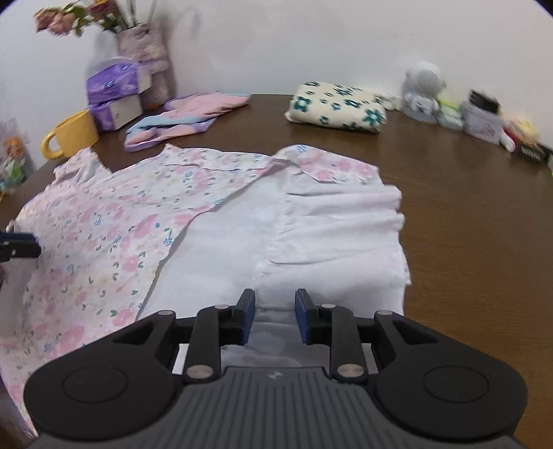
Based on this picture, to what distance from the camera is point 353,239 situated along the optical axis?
0.194 metres

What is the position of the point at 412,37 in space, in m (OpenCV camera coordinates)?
(0.294, -0.426, 0.375)

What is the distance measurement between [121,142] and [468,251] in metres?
0.556

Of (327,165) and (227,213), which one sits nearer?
(227,213)

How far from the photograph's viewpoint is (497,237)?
20.2 cm

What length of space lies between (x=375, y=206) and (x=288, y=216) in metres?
0.077

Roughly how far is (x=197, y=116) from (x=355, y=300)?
411 millimetres

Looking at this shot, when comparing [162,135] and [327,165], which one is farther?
[162,135]

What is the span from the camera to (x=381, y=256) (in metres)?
0.173

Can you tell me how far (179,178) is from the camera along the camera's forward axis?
0.284m

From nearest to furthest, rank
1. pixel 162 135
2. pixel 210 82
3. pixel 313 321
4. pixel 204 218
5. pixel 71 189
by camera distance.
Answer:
pixel 313 321
pixel 204 218
pixel 71 189
pixel 162 135
pixel 210 82

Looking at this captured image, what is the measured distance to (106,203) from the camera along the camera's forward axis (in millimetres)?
257

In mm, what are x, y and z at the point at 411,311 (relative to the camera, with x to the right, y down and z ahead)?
(95, 54, 158)

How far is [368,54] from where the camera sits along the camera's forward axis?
0.440 metres

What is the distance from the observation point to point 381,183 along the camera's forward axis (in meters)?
0.253

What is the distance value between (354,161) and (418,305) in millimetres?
168

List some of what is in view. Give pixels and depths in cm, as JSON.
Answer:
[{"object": "brown table", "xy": [467, 193], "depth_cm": 25.6}]

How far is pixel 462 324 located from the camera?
0.145 metres
